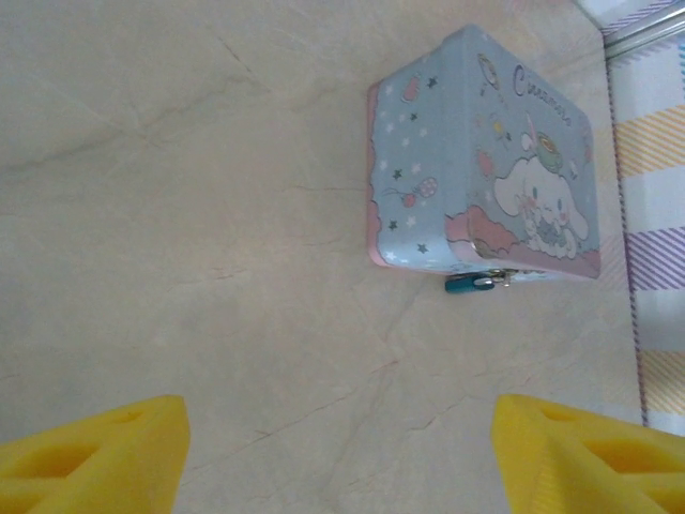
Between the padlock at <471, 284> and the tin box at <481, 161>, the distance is 10.7 centimeters.
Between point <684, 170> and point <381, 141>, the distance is 58.1 centimeters.
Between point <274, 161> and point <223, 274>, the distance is 6.8 centimeters.
